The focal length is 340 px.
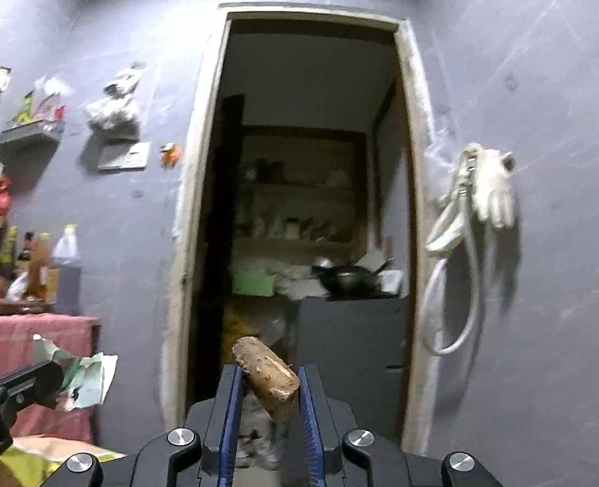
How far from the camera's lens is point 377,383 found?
3.912ft

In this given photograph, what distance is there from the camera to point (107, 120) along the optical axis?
0.855m

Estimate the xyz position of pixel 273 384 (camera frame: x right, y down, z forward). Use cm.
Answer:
(-0.8, 4.8, 10.7)

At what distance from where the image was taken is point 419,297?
0.925 meters

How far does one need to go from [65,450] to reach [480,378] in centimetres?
96.0

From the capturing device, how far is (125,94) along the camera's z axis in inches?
35.34

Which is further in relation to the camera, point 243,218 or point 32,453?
point 243,218

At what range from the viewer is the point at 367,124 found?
2240 millimetres

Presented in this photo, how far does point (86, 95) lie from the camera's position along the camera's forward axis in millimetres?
968

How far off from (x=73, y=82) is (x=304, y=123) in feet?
5.299

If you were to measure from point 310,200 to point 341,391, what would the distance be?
1401 millimetres

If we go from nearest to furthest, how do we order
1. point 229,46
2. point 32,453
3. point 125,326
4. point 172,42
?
point 32,453
point 125,326
point 172,42
point 229,46

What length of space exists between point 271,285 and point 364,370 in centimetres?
94.5

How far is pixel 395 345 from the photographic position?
123.3 cm

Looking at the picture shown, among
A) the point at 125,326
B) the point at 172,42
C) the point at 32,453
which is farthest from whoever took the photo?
the point at 172,42

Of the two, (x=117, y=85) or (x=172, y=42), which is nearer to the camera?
(x=117, y=85)

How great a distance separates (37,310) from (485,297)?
1.119 m

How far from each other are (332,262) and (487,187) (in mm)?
1561

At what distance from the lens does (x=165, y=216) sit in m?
0.896

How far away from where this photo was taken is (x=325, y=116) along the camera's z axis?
2.205 meters

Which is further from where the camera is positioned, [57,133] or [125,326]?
[57,133]

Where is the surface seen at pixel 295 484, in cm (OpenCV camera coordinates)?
(0.6, 95.1, 108.1)

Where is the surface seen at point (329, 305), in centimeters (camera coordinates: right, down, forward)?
(11.5, 22.8, 123.0)
